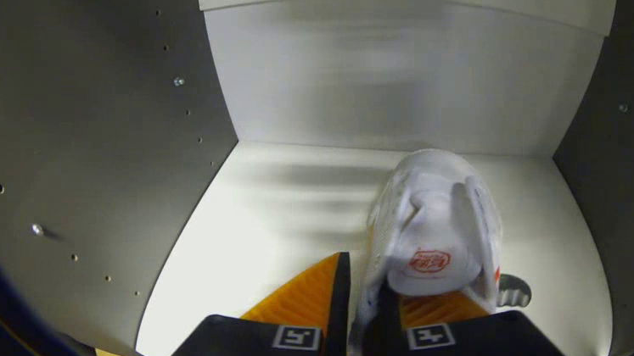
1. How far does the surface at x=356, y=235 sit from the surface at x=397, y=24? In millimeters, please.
About 174mm.
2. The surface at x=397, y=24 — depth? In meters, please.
About 0.162m.
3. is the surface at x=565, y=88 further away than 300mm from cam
No.
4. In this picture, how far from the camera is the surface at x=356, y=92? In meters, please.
About 0.217m.
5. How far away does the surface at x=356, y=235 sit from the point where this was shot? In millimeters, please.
About 188mm.
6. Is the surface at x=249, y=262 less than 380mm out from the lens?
Yes.
